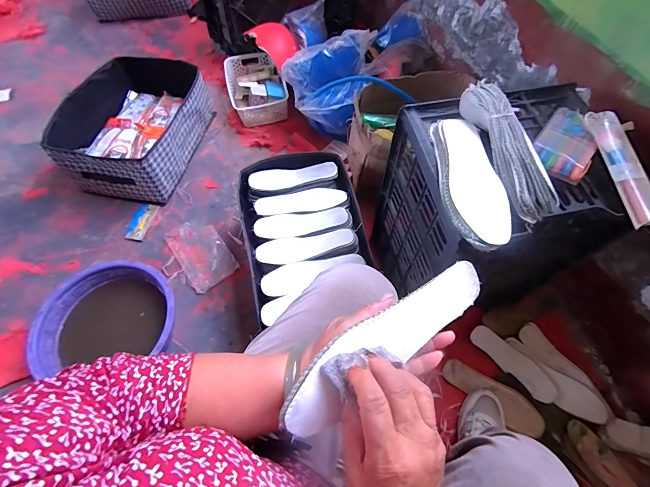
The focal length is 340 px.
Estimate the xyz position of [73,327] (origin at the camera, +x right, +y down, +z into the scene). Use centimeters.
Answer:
(-59.4, 19.6, 82.9)

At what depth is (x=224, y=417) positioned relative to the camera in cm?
31.1

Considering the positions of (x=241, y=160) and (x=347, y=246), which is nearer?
(x=347, y=246)

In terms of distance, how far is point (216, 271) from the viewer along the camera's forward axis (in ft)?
3.042

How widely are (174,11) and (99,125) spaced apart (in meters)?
0.778

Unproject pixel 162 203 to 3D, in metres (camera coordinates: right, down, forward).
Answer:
(-0.486, -0.122, 1.026)

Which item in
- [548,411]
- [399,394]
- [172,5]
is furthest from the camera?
[172,5]

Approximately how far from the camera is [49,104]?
1323 millimetres

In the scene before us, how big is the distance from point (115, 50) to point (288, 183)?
1.112 metres

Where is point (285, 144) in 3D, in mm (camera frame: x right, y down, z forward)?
(-132, -343, 1144)

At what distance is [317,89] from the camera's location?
100.3cm

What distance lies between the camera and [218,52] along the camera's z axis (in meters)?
1.356

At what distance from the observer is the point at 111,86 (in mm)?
1070

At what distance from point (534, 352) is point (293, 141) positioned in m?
0.938

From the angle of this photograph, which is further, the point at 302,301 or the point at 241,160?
the point at 241,160

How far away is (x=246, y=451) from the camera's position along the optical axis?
0.289m

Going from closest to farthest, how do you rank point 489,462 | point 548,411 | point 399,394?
point 399,394
point 489,462
point 548,411

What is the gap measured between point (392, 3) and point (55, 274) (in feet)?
4.674

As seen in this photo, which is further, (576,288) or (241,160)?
(241,160)

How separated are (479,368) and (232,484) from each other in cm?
70.8

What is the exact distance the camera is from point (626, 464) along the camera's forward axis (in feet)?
2.299

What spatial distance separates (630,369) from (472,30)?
3.096ft

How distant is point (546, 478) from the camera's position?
0.316 metres
